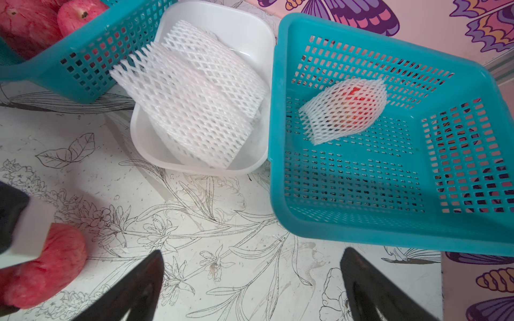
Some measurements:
Does the TCP fall short of the white plastic tray located at column 252, row 31 after 400 millimetres along its heading? (yes/no)
=> no
Give the lateral move that would center the gripper on the white plastic tray located at column 252, row 31. (Unit: millimeters)
=> left 4
I'd like to know the vertical offset, gripper frame, from my fingers' line to the white plastic tray located at column 252, row 31. (Unit: millimeters)
=> up 129
